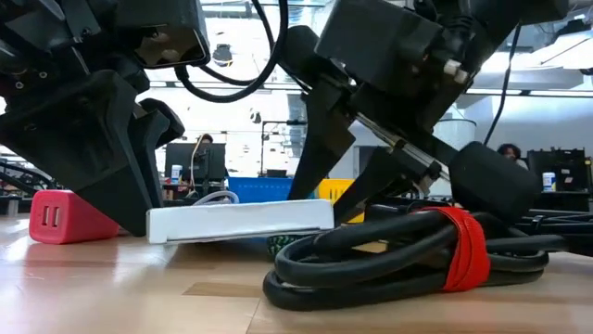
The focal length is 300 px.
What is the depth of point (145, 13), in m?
0.16
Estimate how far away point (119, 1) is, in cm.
15.6
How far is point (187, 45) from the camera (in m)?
0.18
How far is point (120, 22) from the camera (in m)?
0.15
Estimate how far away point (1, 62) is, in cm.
11.7
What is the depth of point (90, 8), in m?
0.15
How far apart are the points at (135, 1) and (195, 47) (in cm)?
3.9
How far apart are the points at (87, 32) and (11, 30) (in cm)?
3.1
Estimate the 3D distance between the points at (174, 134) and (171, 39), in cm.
10.1
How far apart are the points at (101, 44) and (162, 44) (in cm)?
3.3
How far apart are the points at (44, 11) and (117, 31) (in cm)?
6.3
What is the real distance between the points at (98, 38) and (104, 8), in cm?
1.5
